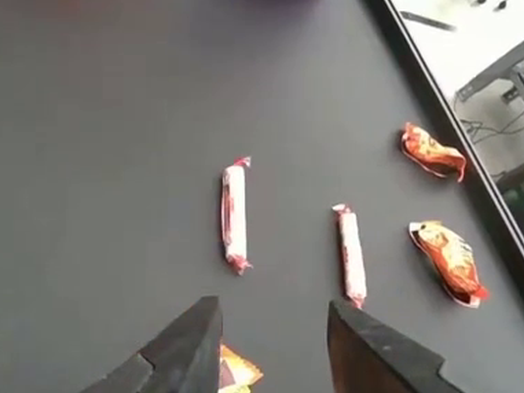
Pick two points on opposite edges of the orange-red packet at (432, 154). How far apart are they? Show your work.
True size ≈ 7.2 cm
Endpoints: (402, 136), (464, 174)
Size in the image = sqrt((464 - 402)^2 + (174 - 136)^2) = 73 px
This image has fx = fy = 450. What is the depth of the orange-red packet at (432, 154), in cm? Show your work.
Distance = focal length * true size / size in the image = 450 * 7.2 / 73 = 44.4 cm
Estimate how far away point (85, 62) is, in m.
0.278
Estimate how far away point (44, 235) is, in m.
0.221
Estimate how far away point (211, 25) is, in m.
0.355
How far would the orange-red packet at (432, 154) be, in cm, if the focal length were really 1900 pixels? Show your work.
Distance = focal length * true size / size in the image = 1900 * 7.2 / 73 = 187.4 cm
